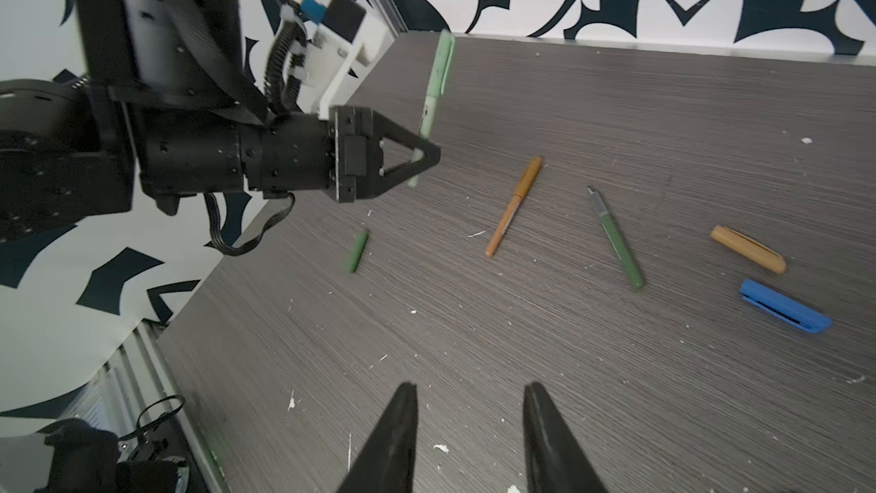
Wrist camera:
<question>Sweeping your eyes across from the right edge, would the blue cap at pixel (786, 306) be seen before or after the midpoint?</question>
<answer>before</answer>
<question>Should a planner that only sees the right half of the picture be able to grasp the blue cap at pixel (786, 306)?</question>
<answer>yes</answer>
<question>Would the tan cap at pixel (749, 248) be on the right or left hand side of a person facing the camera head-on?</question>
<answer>left</answer>
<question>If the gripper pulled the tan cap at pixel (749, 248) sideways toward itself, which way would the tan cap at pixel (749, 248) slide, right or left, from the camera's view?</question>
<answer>left</answer>
